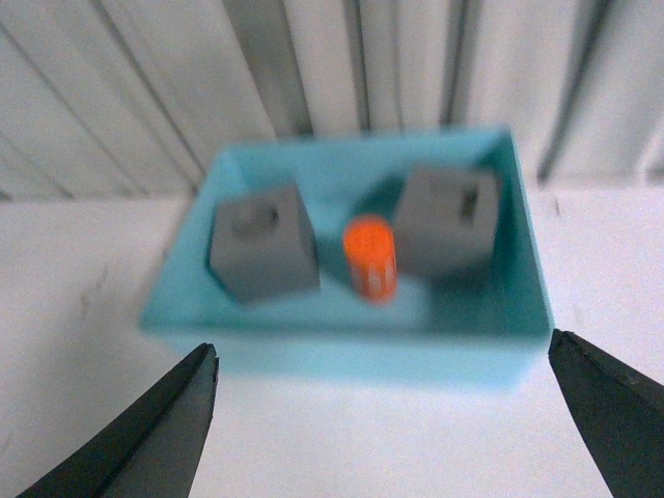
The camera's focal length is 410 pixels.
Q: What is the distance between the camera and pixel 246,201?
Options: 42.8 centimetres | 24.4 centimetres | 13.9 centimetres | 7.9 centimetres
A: 42.8 centimetres
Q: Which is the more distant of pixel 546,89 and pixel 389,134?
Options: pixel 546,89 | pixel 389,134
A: pixel 389,134
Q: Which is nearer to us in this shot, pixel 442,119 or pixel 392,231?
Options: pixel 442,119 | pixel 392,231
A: pixel 392,231
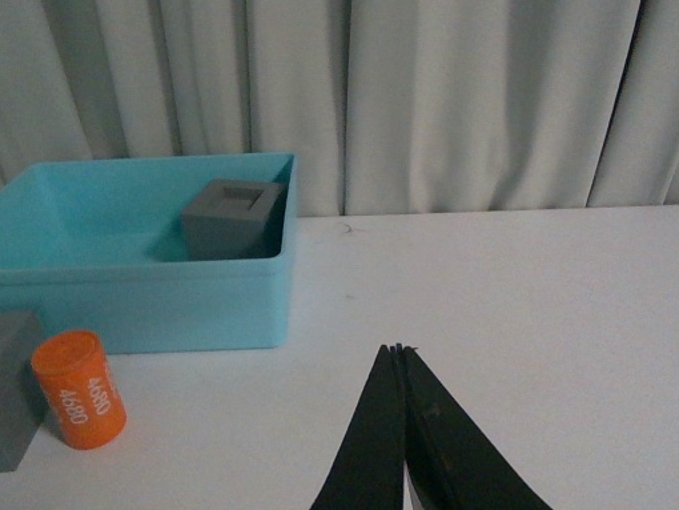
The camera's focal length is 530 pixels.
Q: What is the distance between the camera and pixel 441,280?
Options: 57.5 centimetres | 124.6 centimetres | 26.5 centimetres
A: 57.5 centimetres
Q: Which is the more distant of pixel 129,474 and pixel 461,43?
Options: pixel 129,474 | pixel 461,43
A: pixel 461,43
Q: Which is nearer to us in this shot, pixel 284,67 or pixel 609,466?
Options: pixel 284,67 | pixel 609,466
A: pixel 609,466
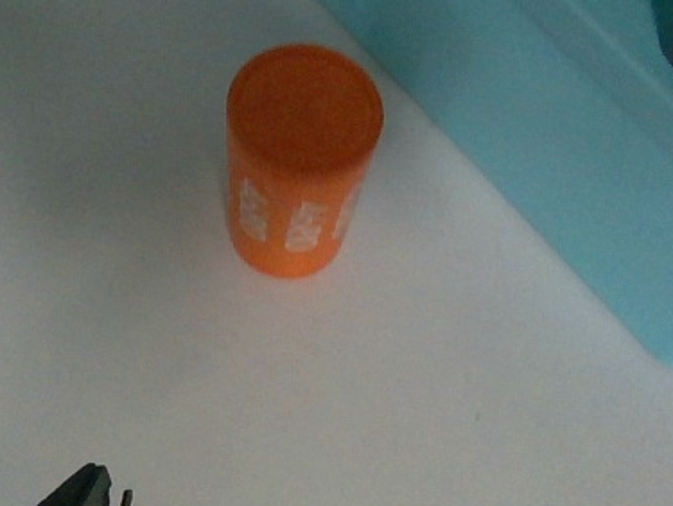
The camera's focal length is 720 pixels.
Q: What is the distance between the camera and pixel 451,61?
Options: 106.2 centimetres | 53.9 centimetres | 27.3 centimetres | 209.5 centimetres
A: 27.3 centimetres
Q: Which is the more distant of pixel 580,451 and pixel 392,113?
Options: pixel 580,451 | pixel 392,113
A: pixel 392,113
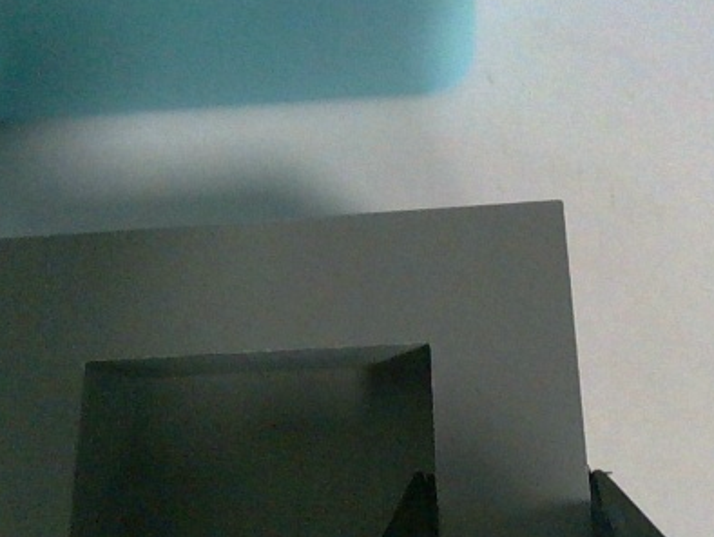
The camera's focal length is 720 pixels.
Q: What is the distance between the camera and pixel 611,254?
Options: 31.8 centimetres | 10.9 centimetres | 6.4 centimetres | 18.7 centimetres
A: 18.7 centimetres
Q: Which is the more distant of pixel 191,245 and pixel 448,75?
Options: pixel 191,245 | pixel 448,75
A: pixel 448,75
